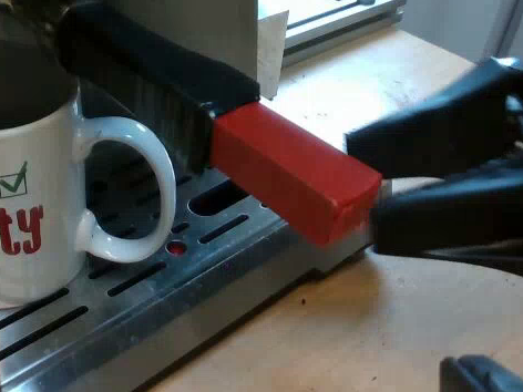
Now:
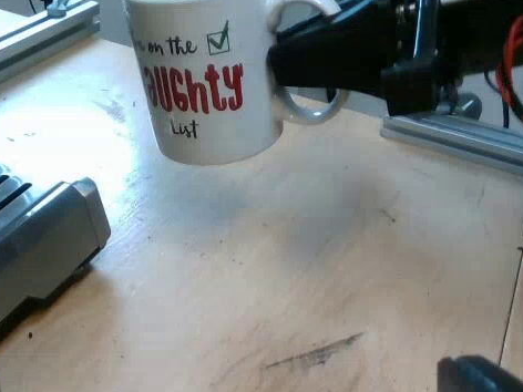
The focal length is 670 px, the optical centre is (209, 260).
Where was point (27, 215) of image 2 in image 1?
hidden
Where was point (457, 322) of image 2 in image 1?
out of view
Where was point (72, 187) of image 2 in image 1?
hidden
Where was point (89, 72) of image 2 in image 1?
[384, 62]
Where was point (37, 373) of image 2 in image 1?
[306, 337]
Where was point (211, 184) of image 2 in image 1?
hidden
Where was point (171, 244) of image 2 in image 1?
hidden
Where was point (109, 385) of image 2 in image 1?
[369, 367]
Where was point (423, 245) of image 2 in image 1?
out of view
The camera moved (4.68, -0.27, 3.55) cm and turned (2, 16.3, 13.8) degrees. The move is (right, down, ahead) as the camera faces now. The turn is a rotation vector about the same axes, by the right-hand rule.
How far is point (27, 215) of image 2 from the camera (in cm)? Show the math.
Same point in image 1: hidden, so can't triangulate
Depth: about 36.5 cm
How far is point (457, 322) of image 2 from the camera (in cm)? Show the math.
Same point in image 1: out of view, so can't triangulate
Depth: about 41.2 cm
